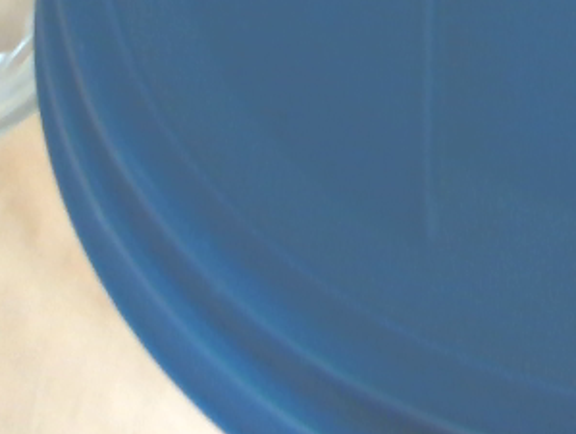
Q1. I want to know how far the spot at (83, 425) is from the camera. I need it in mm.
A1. 429 millimetres

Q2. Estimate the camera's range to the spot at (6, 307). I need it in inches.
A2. 16.5 inches

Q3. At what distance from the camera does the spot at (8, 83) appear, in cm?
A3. 40.7 centimetres

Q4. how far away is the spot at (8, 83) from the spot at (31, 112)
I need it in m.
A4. 0.012 metres

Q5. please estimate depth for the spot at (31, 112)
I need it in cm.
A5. 41.0 centimetres

